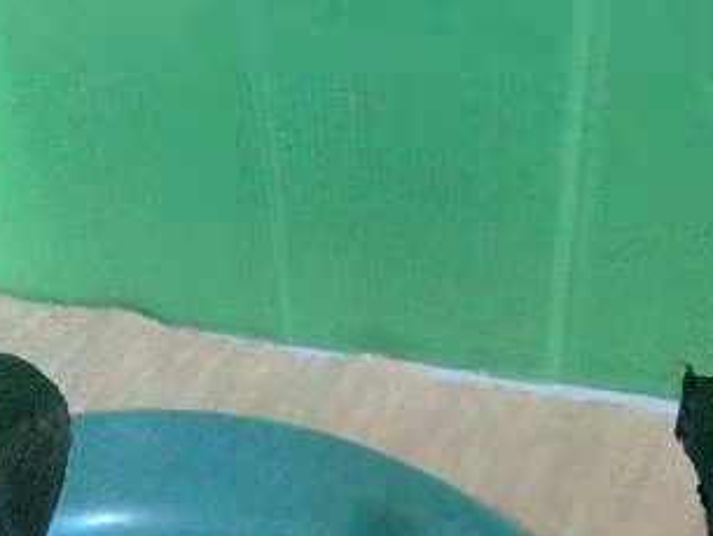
Q: How far apart are the spot at (651, 139) and the spot at (590, 169) in real space, point to point? Tell me briefly.
A: About 0.014 metres apart.
Q: How far apart are the spot at (293, 235) and the spot at (57, 57) in real space, point to point? Tell me briefly.
A: About 0.078 metres apart.
Q: How far apart are the spot at (375, 111) and the spot at (520, 375) in real space, point to point? Tell me briefly.
A: About 0.075 metres apart.
Q: please estimate depth for the spot at (293, 235)
Tell me briefly.
A: Its depth is about 0.245 metres.
Q: Who's farther from the camera here, the spot at (651, 139) or the spot at (520, 375)? Tell me briefly.
A: The spot at (520, 375) lies farther out.
